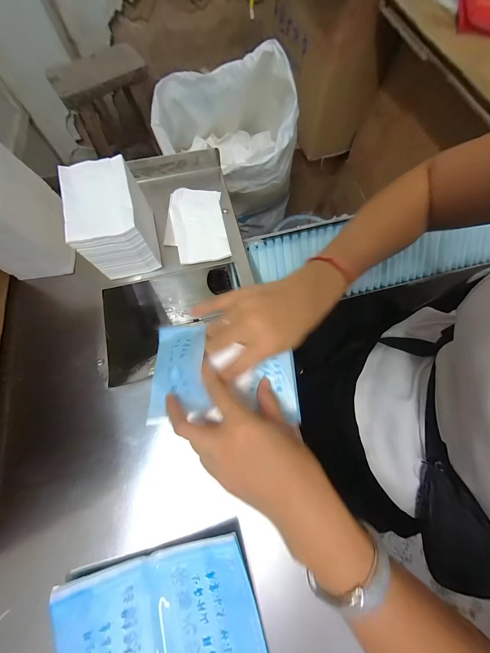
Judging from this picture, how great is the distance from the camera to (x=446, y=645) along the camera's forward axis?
160 millimetres

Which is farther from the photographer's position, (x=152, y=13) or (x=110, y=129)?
(x=110, y=129)

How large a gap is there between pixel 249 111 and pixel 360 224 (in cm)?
68.7

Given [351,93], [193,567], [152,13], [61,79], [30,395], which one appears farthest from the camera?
[152,13]

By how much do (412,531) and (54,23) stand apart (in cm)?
184.2

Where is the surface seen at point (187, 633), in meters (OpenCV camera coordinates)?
(-0.048, 0.256, 0.194)

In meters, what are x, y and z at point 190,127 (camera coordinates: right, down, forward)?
(-0.170, -0.621, 0.726)

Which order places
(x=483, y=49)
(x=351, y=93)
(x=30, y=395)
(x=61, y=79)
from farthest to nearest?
(x=61, y=79) > (x=351, y=93) > (x=483, y=49) > (x=30, y=395)

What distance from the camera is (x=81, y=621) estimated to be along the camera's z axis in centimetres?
19.2

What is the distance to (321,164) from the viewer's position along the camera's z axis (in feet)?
2.919

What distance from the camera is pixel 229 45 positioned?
43.41 inches

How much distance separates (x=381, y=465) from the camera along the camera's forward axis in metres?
0.312

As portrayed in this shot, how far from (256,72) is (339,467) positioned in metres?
0.922

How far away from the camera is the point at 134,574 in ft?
0.667

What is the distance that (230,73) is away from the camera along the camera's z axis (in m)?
0.593

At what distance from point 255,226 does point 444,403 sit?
838 mm

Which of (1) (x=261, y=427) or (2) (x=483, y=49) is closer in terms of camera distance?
(1) (x=261, y=427)

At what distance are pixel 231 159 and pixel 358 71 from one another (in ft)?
1.324

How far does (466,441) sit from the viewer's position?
0.597 ft

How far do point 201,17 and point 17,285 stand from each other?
140.9 centimetres

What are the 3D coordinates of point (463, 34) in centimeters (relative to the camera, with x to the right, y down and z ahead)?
(39.8, -53.2, 42.5)

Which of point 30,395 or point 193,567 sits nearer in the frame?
point 193,567

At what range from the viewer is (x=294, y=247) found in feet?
1.211
